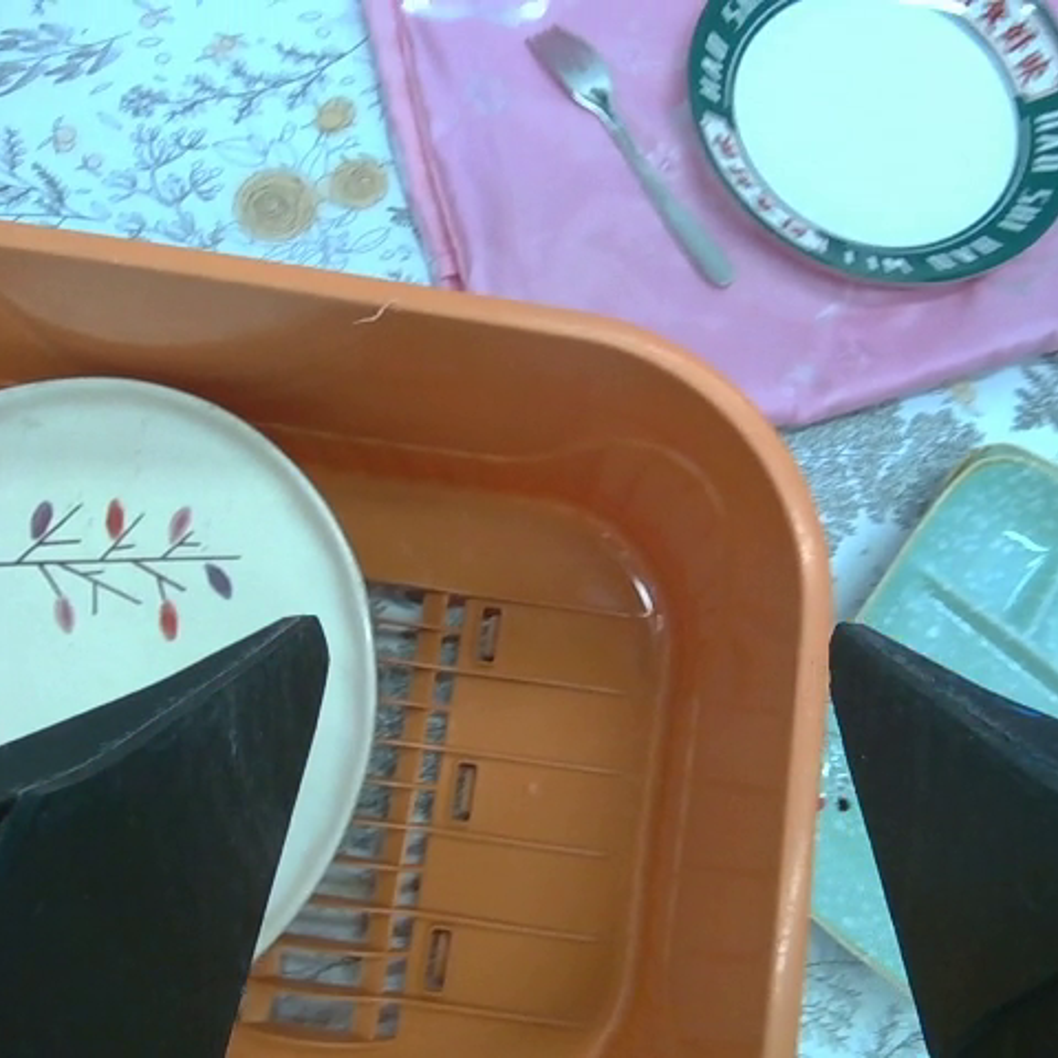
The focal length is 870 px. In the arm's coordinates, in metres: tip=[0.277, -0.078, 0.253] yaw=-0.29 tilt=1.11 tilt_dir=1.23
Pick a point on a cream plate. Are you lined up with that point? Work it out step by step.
Cream plate: pixel (900, 137)
Spot straight below the gripper: (533, 698)
Error right in the image ≈ 0.179 m
Error up in the image ≈ 0.276 m
Image right, in the arm's axes = (cos(yaw), sin(yaw)) = (cos(-0.29), sin(-0.29)) = (0.958, -0.286)
Image up, in the arm's axes = (-sin(yaw), cos(yaw)) = (0.286, 0.958)
Move = error right * image right + error up * image up = 0.179 * (0.958, -0.286) + 0.276 * (0.286, 0.958) = (0.250, 0.213) m
Target = tip + move = (0.277, -0.078) + (0.250, 0.213) = (0.527, 0.135) m
Length of the move = sqrt(0.250^2 + 0.213^2) = 0.328 m
Lined up (within 0.02 m)? 0.328 >= 0.02, so no
